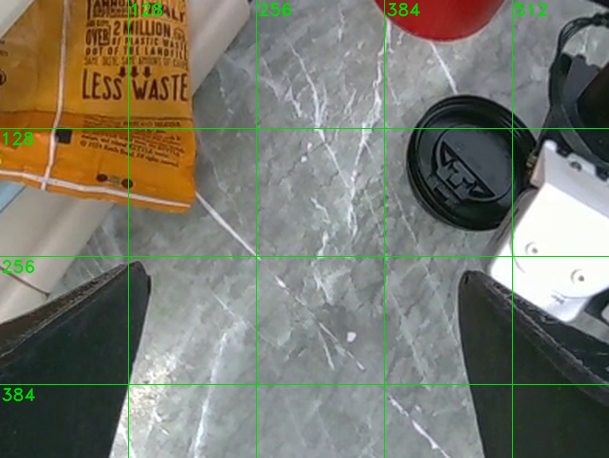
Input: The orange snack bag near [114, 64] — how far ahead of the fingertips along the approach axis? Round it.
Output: 21 centimeters ahead.
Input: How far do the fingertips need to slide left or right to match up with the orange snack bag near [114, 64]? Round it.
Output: I'd say 12 centimeters left.
